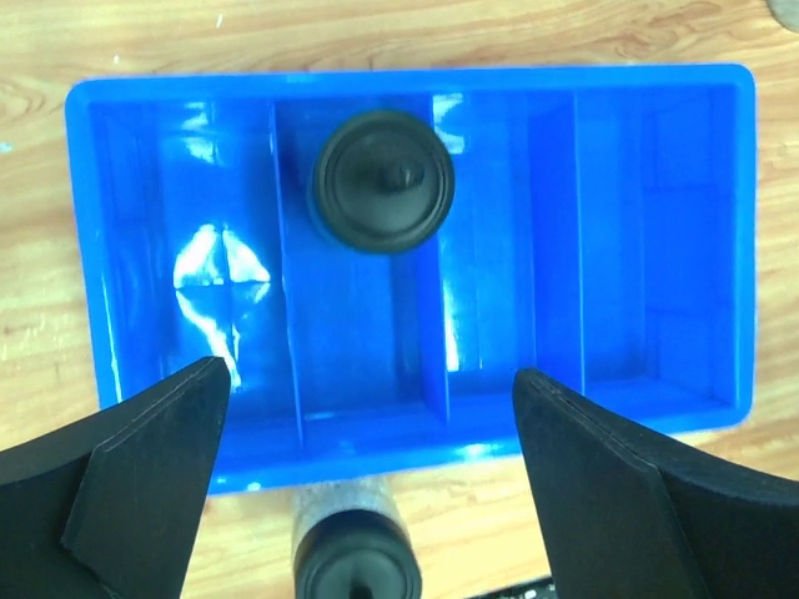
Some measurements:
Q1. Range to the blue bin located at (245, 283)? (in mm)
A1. approximately 338 millimeters

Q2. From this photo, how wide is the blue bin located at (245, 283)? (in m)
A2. approximately 0.196 meters

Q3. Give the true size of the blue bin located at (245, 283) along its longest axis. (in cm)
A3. approximately 34.7 centimeters

